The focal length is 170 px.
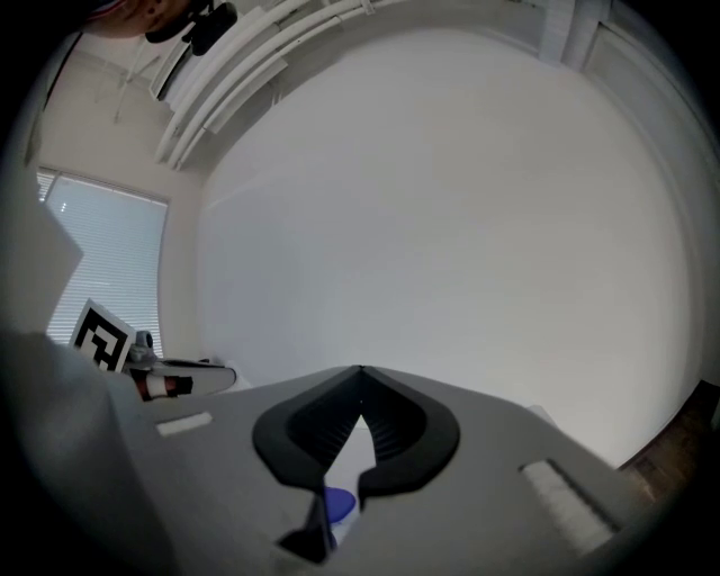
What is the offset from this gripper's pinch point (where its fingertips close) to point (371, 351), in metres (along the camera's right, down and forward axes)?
(0.029, 0.138, 0.345)

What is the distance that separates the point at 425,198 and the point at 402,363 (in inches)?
17.50

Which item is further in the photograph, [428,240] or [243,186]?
[243,186]

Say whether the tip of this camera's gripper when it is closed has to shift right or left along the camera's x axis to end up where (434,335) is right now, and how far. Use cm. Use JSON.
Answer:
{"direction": "right", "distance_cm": 18.3}

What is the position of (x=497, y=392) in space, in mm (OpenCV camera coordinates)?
(343, 280, 322)

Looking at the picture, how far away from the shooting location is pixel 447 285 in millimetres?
388

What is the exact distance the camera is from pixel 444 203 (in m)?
0.392

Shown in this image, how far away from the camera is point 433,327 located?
396 mm

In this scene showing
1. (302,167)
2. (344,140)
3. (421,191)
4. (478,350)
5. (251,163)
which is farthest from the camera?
(251,163)

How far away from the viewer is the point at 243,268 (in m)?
0.684

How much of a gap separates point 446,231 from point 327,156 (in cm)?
49.8

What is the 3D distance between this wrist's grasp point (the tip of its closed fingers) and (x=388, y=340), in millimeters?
352

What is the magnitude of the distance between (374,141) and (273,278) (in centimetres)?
60.6

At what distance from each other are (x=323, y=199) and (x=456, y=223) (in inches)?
16.43

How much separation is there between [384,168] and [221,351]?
3.879 feet

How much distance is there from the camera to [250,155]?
0.772m

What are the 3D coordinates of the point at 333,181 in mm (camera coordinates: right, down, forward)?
(-102, -342, 520)

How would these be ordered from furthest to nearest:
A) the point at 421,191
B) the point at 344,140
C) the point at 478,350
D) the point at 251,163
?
the point at 251,163 > the point at 344,140 > the point at 421,191 > the point at 478,350

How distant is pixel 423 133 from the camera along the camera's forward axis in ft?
1.348

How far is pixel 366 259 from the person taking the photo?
466mm

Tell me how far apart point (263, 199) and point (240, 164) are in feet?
1.732

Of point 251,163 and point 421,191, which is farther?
point 251,163

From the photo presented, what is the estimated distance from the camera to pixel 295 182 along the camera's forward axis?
1.929 feet

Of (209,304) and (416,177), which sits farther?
(209,304)

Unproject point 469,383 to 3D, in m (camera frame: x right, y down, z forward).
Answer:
(0.269, 0.255, 0.353)

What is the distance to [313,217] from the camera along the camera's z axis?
543mm

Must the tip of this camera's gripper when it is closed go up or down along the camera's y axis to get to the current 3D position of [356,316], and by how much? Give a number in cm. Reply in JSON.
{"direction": "down", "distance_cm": 4.2}
